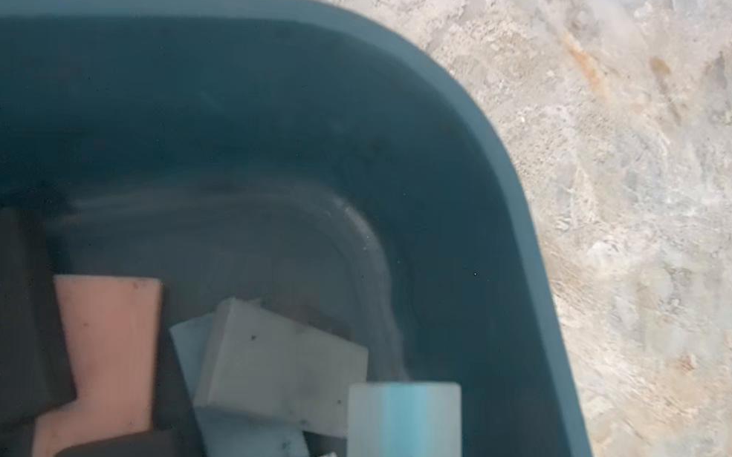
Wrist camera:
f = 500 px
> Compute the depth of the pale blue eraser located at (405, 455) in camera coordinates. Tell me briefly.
Close to 8.7 cm.
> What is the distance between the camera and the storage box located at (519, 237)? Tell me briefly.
10.4 cm.
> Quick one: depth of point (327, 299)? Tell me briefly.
Estimated at 15.2 cm.
